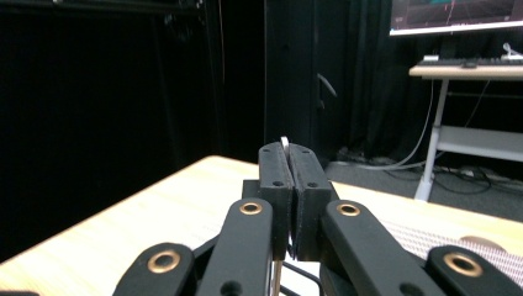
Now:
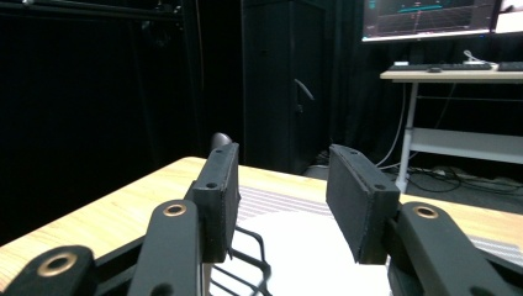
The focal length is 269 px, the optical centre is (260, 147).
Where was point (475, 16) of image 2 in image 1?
[517, 7]
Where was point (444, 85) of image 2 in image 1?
[477, 82]
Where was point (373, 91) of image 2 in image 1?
[398, 87]
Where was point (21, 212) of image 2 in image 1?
[51, 204]
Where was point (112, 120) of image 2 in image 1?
[135, 115]
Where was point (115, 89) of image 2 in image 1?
[138, 84]
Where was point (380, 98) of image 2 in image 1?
[406, 93]
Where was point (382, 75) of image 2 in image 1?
[411, 72]
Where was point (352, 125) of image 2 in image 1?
[374, 121]
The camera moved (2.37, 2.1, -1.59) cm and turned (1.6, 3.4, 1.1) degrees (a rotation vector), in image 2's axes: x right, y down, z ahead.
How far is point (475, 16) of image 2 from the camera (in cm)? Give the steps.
In image 1: (517, 7)
Lens distortion: small
With the camera's turn undone = (517, 7) rotated by (-1.6, -3.4, -1.1) degrees = (482, 19)
Parallax in x = 482 - 475 = 7 px, too small to triangulate
Depth by eye: about 130.3 cm
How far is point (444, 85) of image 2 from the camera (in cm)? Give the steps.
In image 1: (477, 82)
Lens distortion: small
With the camera's turn undone = (477, 82) rotated by (-1.6, -3.4, -1.1) degrees = (449, 89)
Parallax in x = 449 - 444 = 5 px, too small to triangulate
Depth by eye: about 159.0 cm
